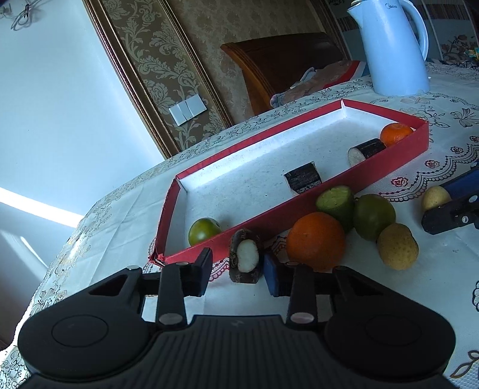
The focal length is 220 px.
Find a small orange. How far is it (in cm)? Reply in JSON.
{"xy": [396, 134], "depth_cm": 18.9}
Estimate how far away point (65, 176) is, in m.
0.675
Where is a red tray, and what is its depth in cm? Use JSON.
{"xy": [344, 176], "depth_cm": 17.8}
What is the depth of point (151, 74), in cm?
79.4
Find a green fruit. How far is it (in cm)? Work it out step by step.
Position in the image: (204, 230)
Endpoints: (188, 236), (217, 222)
Apparent size = √((217 - 188)² + (236 - 222)²) = 32 px
Real size ≈ 3.2 cm
Depth = focal length × real size / apparent size = 220 × 3.2 / 32 = 22.0 cm
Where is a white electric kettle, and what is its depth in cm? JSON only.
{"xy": [392, 45], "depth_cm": 29.0}
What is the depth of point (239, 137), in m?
0.506
